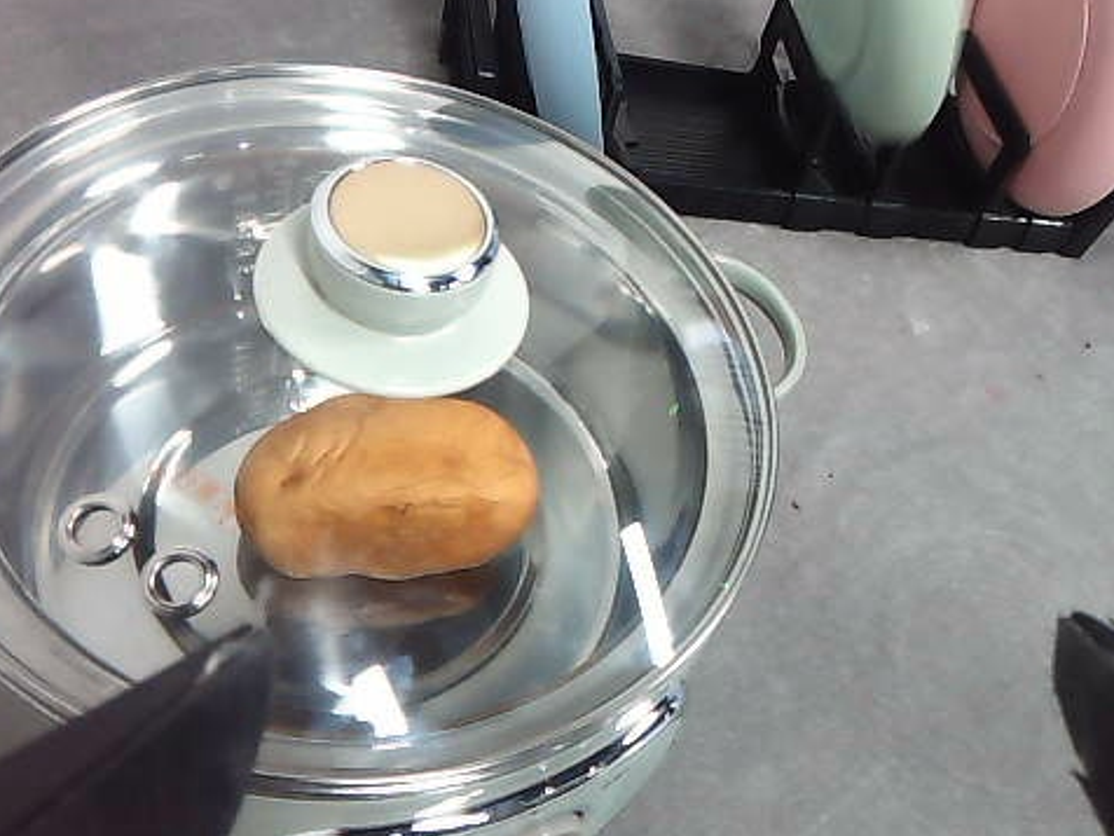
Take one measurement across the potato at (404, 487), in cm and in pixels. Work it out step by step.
Real size ≈ 9.2 cm
Edges: (237, 483), (537, 491)
Apparent size = √((537 − 237)² + (491 − 483)²) = 300 px
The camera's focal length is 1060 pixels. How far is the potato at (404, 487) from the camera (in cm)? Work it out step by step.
Distance = focal length × real size ÷ apparent size = 1060 × 9.2 ÷ 300 = 32.5 cm
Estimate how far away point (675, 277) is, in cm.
37.4
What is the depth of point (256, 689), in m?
0.108
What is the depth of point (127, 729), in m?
0.089
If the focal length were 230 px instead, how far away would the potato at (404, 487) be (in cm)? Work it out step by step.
Distance = focal length × real size ÷ apparent size = 230 × 9.2 ÷ 300 = 7.1 cm
